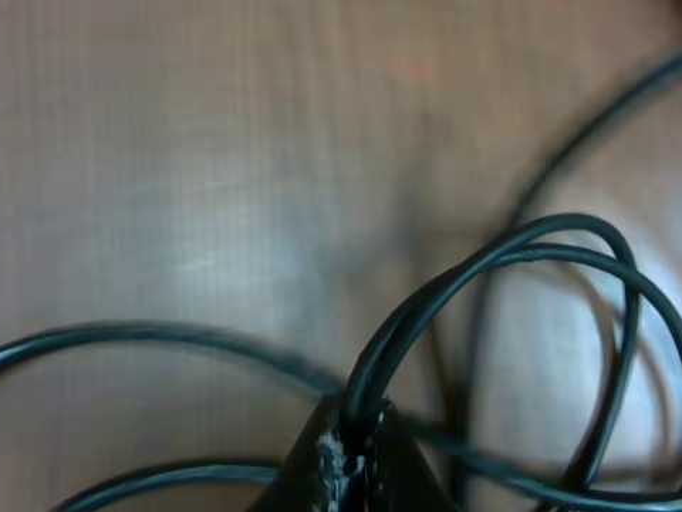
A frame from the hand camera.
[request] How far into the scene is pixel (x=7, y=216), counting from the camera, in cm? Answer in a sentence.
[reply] Along the camera's viewing axis, pixel (x=7, y=216) is 11.7 cm out.
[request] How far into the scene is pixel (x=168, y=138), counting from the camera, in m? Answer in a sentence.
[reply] The camera is separated from pixel (x=168, y=138) by 0.116 m.
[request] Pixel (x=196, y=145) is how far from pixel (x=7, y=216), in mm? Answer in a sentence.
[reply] Between pixel (x=7, y=216) and pixel (x=196, y=145), the distance is 49 mm.
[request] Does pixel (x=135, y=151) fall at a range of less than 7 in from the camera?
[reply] Yes
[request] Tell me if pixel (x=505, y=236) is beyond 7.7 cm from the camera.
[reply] Yes
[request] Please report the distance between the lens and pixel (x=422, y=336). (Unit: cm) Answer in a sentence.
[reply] From the viewpoint of this photo, pixel (x=422, y=336) is 10.8 cm away.
